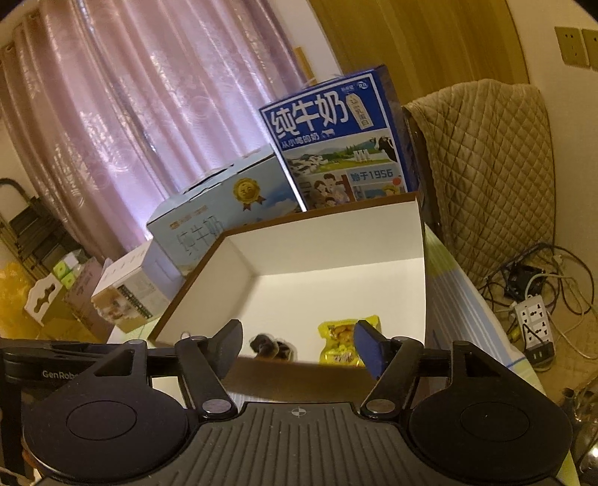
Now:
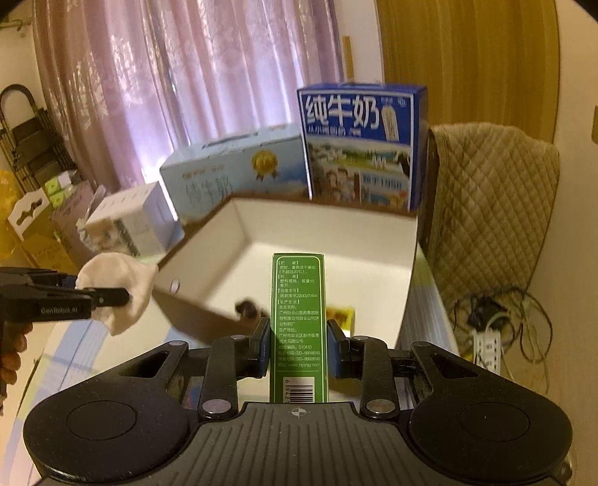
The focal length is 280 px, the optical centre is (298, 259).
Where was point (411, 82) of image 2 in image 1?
[369, 65]
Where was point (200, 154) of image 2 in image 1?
[182, 201]
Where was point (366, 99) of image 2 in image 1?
[328, 95]
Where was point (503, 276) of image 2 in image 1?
[526, 236]
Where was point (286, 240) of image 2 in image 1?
[293, 265]
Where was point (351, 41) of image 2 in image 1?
[303, 51]
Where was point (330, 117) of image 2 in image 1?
[299, 125]
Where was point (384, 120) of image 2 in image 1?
[352, 110]
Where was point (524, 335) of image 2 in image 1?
[565, 290]
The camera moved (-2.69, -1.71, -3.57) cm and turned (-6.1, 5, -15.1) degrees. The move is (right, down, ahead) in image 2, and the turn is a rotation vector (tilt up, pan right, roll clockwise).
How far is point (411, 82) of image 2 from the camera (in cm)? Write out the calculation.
Same point in image 1: (369, 65)
Lens distortion: too large to triangulate
Depth ≈ 45.0 cm
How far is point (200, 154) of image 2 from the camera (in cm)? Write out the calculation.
Same point in image 1: (182, 201)
Lens distortion: too large to triangulate
Depth ≈ 47.2 cm
